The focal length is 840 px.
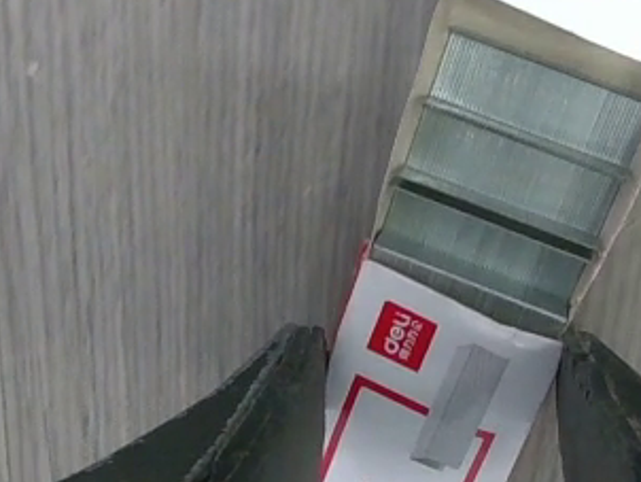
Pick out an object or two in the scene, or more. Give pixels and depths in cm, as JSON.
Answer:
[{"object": "open red-and-white carton", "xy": [427, 476], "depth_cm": 14.5}]

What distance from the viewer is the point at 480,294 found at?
13.5 cm

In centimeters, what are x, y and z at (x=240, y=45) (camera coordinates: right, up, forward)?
(-1.3, 3.4, 14.8)

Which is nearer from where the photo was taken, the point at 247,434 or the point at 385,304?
the point at 247,434

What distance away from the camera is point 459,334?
0.137 metres

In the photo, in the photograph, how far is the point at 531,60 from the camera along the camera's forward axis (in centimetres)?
12.6

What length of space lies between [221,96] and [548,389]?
7.6cm

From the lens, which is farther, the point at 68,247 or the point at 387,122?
the point at 68,247

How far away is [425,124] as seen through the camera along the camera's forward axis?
13.3 cm

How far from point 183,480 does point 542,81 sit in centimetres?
8.0

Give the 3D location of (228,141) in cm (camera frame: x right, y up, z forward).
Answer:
(-1.6, 1.8, 15.3)

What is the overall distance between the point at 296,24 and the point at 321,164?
0.080ft

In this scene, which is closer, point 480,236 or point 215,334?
point 480,236

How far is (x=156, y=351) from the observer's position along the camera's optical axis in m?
0.171

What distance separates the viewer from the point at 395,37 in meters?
0.139

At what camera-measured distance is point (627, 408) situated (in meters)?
0.097

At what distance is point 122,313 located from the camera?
17.1cm

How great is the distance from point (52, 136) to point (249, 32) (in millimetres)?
44
